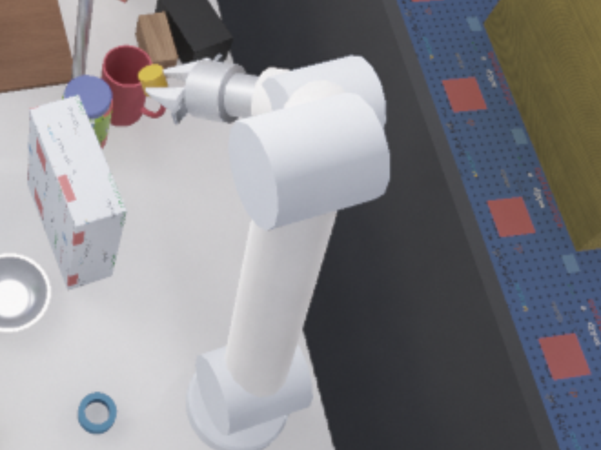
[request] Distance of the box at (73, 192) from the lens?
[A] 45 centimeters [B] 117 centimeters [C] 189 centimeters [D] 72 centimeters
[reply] [B]
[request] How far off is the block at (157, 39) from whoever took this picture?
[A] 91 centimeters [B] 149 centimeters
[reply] [B]
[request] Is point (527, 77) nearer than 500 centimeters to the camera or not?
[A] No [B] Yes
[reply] [B]
